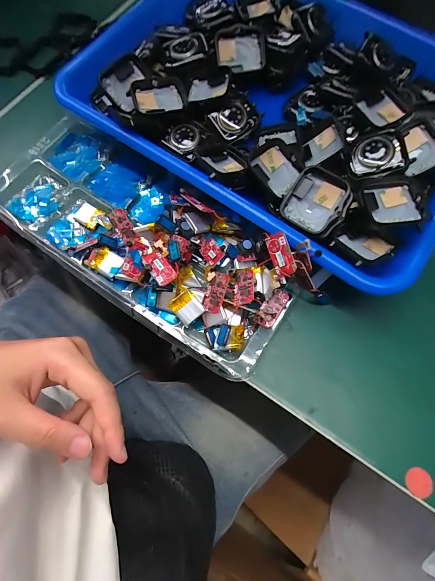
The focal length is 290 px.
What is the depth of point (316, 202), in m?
0.197
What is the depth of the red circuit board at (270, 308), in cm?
20.7
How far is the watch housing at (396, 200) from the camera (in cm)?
20.3
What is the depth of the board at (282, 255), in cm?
19.3
